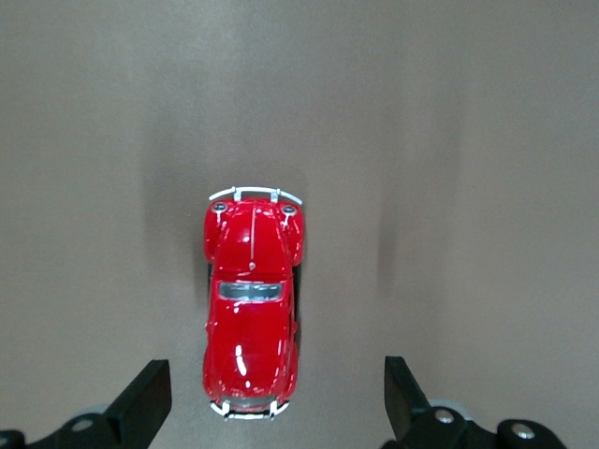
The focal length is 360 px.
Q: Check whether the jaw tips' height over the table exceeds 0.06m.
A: no
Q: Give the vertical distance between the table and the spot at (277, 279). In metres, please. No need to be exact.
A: Measured up from the table, the spot at (277, 279) is at 0.03m.
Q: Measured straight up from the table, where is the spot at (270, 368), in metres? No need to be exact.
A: Measured up from the table, the spot at (270, 368) is at 0.03m.
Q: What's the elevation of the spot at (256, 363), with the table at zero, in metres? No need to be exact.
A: Relative to the table, the height of the spot at (256, 363) is 0.03m.
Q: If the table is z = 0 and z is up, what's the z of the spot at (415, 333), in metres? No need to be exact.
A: Relative to the table, the height of the spot at (415, 333) is 0.00m.
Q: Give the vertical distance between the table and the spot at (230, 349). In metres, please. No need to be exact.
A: Measured up from the table, the spot at (230, 349) is at 0.03m.
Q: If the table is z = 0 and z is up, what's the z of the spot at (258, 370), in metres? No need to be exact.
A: Relative to the table, the height of the spot at (258, 370) is 0.03m.
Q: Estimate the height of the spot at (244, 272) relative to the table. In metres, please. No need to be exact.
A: The spot at (244, 272) is 0.03m above the table.
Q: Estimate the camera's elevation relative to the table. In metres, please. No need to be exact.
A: The camera is 0.18m above the table.
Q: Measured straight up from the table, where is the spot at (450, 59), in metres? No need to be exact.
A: Relative to the table, the height of the spot at (450, 59) is 0.00m.
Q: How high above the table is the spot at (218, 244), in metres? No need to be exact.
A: Measured up from the table, the spot at (218, 244) is at 0.02m.
